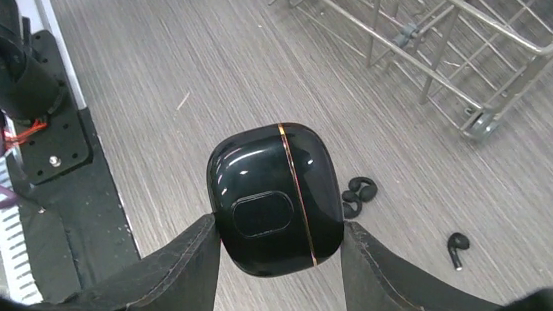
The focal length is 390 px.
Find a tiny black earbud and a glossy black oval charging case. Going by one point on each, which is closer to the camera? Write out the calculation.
Tiny black earbud: pixel (458, 242), depth: about 33.7 cm
Glossy black oval charging case: pixel (273, 190), depth: about 12.7 cm
Depths: 12.7 < 33.7
Answer: glossy black oval charging case
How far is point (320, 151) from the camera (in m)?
0.132
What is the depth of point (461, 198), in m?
0.357
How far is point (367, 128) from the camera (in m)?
0.391
